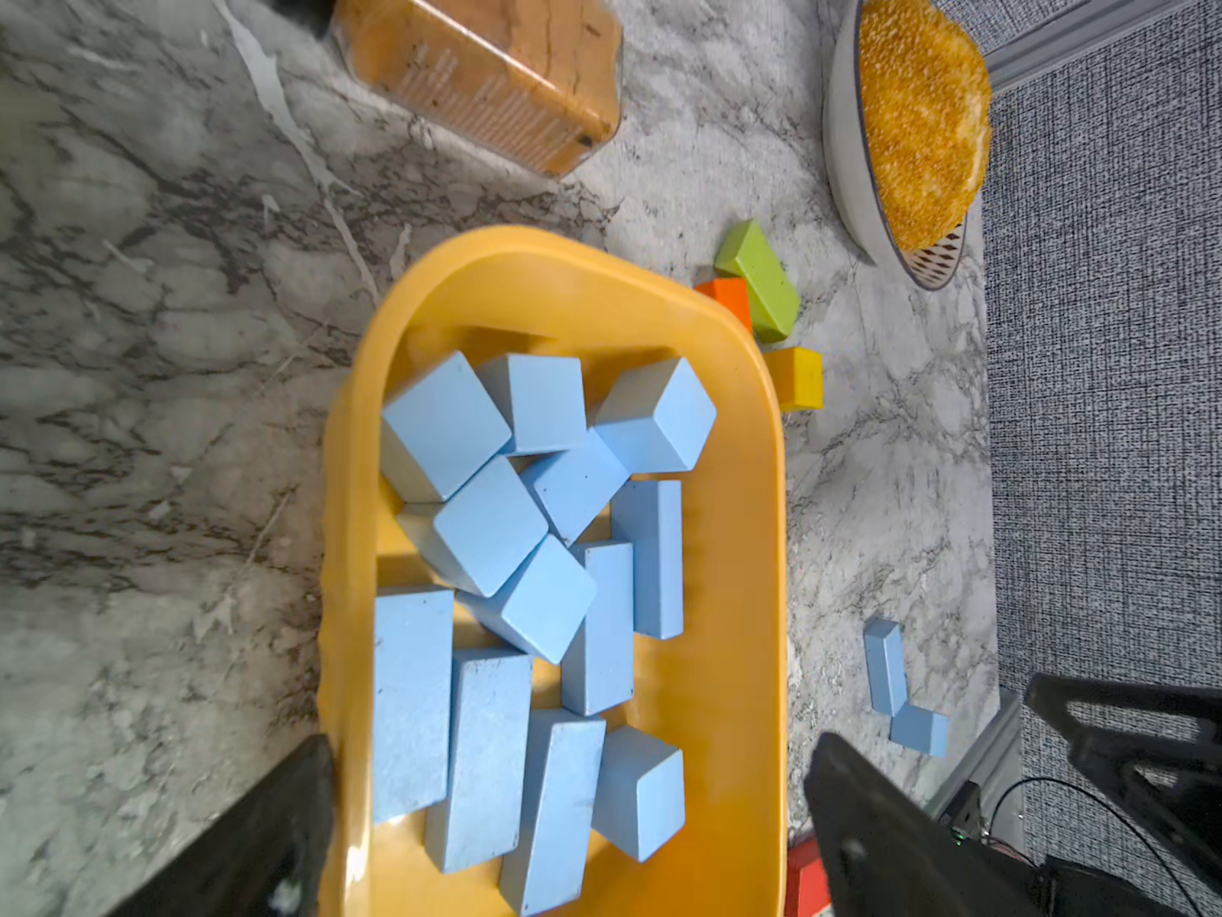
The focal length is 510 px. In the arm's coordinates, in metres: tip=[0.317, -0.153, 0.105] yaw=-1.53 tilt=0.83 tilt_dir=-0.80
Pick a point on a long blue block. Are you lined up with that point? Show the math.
Long blue block: at (596, 663)
Spot straight below the gripper: (428, 670)
Offset right in the picture ~ 0.070 m
Offset up in the picture ~ -0.014 m
Picture right, in the arm's axes = (cos(yaw), sin(yaw)) = (cos(-1.53), sin(-1.53)) = (0.041, -0.999)
Picture up, in the arm's axes = (-sin(yaw), cos(yaw)) = (0.999, 0.041)
Move = offset right * picture right + offset up * picture up = 0.070 * (0.041, -0.999) + (-0.014) * (0.999, 0.041) = (-0.011, -0.071) m
New position = tip + move = (0.317, -0.153) + (-0.011, -0.071) = (0.306, -0.224) m
Length of the move = sqrt((-0.011)**2 + (-0.071)**2) = 0.072 m
Lined up (within 0.02 m)? 0.072 >= 0.02, so no
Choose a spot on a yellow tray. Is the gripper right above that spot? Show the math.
Yellow tray: at (520, 291)
Spot straight below the gripper: (428, 670)
Offset right in the picture ~ 0.018 m
Offset up in the picture ~ 0.099 m
Picture right, in the arm's axes = (cos(yaw), sin(yaw)) = (cos(-1.53), sin(-1.53)) = (0.041, -0.999)
Picture up, in the arm's axes = (-sin(yaw), cos(yaw)) = (0.999, 0.041)
Move = offset right * picture right + offset up * picture up = 0.018 * (0.041, -0.999) + 0.099 * (0.999, 0.041) = (0.100, -0.014) m
New position = tip + move = (0.317, -0.153) + (0.100, -0.014) = (0.417, -0.167) m
Length of the move = sqrt(0.100**2 + (-0.014)**2) = 0.101 m
Lined up (within 0.02 m)? 0.101 >= 0.02, so no
